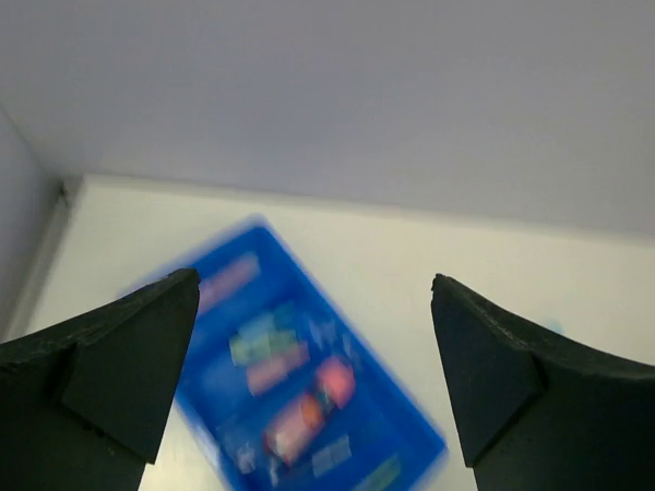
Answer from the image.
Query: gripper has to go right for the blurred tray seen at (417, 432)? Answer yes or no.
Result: yes
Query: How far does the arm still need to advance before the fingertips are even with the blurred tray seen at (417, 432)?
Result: Around 2 inches to go.
